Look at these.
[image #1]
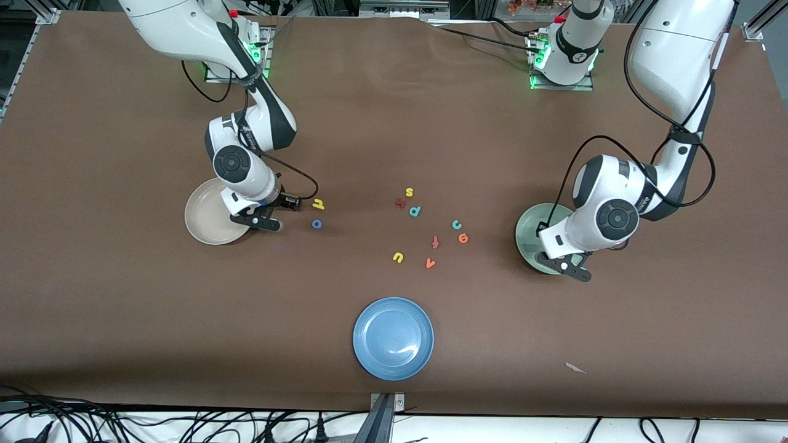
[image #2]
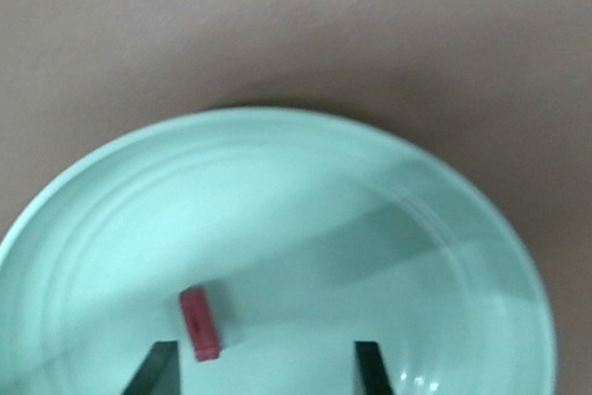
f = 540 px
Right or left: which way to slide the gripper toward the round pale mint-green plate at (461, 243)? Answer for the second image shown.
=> Right
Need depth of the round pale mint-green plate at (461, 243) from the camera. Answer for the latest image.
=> Approximately 18 centimeters
